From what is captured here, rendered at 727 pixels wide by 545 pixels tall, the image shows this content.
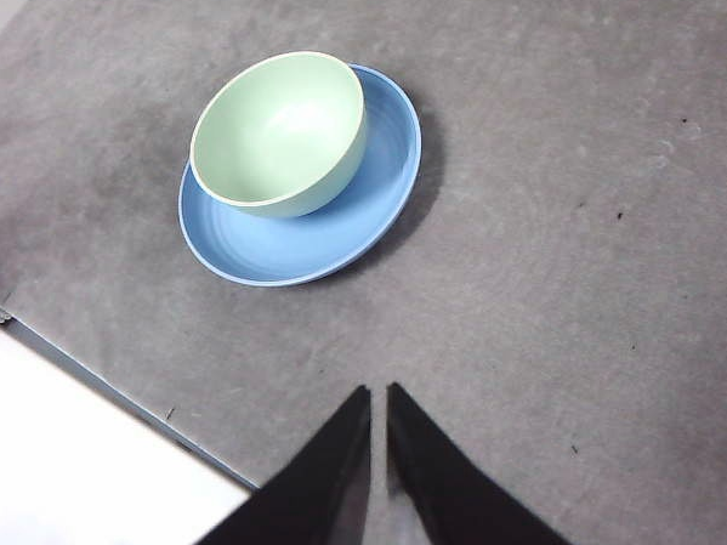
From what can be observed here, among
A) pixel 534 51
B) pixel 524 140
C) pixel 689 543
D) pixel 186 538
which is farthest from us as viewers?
pixel 534 51

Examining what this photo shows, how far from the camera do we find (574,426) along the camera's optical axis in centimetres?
30.2

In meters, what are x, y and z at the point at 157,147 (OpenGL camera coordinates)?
(-0.191, 0.116, -0.514)

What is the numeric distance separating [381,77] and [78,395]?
0.334m

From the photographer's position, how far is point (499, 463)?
1.007 ft

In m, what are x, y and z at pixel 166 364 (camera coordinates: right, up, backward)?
(-0.145, -0.068, -0.408)

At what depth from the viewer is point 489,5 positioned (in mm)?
455

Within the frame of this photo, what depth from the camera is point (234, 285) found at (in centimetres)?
42.0

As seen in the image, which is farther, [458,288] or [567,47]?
[567,47]

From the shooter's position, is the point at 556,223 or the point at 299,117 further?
the point at 299,117

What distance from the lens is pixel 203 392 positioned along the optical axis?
0.388 meters

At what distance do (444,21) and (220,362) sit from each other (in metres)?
0.334

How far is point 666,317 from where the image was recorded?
0.310 m

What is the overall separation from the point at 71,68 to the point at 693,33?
1.984ft

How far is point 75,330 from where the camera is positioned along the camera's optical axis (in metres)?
0.450

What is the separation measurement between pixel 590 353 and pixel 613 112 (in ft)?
0.570

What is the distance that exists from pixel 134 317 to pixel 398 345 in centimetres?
22.0

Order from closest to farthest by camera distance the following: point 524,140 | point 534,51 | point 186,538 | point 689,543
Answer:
point 689,543
point 186,538
point 524,140
point 534,51

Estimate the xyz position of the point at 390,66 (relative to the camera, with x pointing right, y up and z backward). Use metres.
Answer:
(0.023, 0.175, -0.463)

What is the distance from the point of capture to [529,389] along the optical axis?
0.317m

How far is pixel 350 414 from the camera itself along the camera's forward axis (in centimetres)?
10.5

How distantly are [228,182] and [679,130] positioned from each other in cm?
31.3

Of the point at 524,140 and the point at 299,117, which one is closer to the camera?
the point at 524,140
